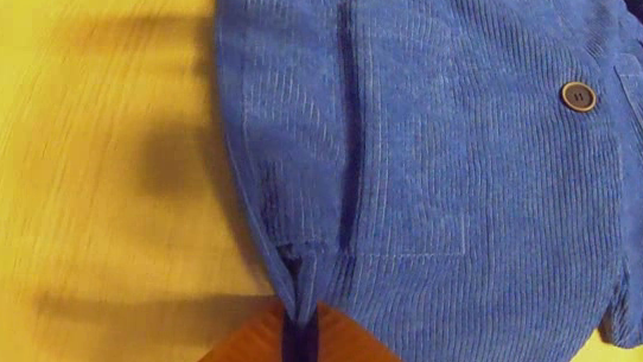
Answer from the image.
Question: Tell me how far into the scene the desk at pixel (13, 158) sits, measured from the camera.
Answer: 15 centimetres.

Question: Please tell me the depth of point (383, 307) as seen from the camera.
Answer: 15 centimetres.

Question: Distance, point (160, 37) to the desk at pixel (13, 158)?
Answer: 11 centimetres.

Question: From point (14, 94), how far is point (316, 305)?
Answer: 21 centimetres.

